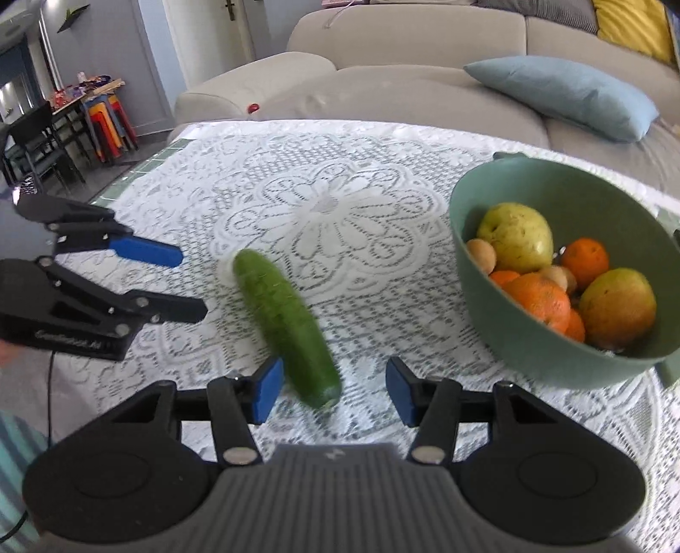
The distance from the blue cushion at pixel (563, 93) to the green bowl at pixel (520, 324) is 25.3 inches.
The estimated depth of the blue cushion at pixel (563, 93) from the camera is 18.2 inches.
As the crow flies, the point at (276, 282) to the point at (303, 348) is 2.7 inches.
A string stretched from the point at (326, 260) to the point at (391, 305) would measure 3.1 inches.
